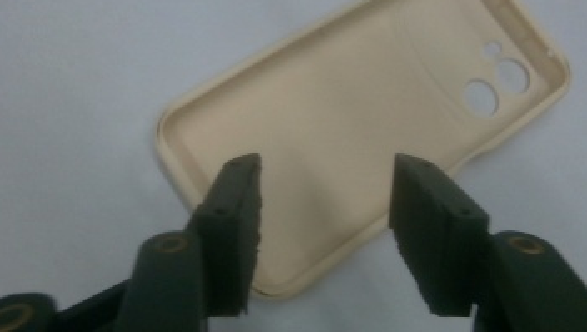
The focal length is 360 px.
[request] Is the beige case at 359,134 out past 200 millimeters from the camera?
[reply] no
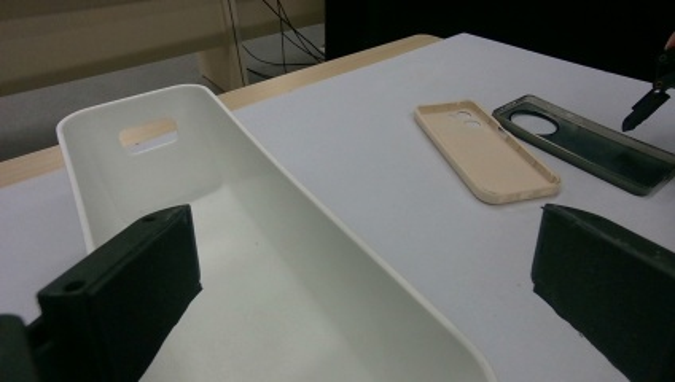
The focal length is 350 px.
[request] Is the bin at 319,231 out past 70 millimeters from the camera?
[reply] yes
